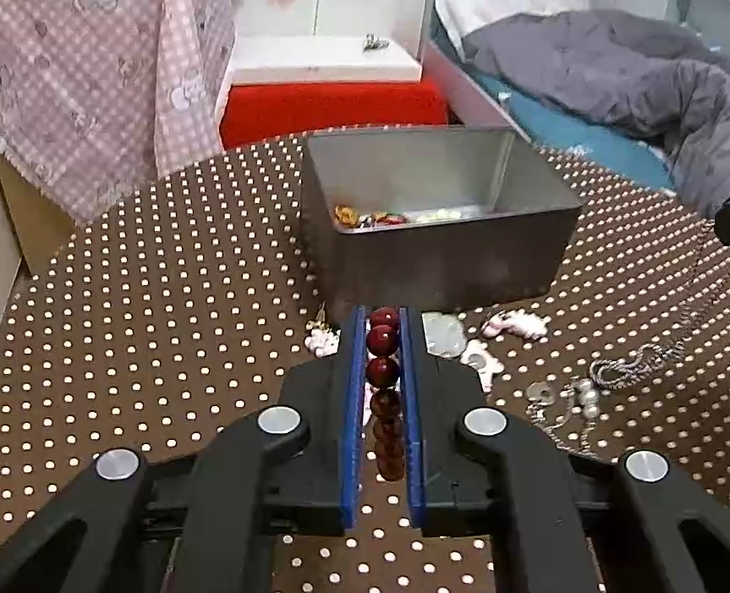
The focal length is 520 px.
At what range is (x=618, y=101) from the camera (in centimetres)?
112.1

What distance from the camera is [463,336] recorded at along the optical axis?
282 millimetres

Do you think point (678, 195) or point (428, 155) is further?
point (678, 195)

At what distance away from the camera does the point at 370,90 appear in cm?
138.8

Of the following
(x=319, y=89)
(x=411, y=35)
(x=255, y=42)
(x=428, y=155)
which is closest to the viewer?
(x=428, y=155)

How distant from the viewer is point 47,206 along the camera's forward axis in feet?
3.210

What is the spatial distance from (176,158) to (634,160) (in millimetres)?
997

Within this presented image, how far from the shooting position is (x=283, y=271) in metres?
0.308

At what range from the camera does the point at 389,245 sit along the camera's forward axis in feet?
0.810

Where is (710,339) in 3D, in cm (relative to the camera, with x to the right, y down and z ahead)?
(22.7, 4.0, 29.4)

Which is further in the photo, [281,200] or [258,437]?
[281,200]

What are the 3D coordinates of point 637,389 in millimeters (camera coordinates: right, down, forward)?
(151, 59, 264)

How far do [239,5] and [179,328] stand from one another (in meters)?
1.511

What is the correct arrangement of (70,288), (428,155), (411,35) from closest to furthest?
(70,288)
(428,155)
(411,35)

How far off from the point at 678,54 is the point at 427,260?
159.4 centimetres

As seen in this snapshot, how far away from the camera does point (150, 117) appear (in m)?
0.872

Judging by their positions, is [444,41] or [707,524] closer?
[707,524]

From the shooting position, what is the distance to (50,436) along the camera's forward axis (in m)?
0.207

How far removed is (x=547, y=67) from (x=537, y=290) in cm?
118.2

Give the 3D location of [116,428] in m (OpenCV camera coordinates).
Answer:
(-0.114, 0.066, 0.219)

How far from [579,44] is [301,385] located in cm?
156.3

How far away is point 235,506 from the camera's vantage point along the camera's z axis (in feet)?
0.218

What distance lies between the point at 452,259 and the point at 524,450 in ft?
0.648
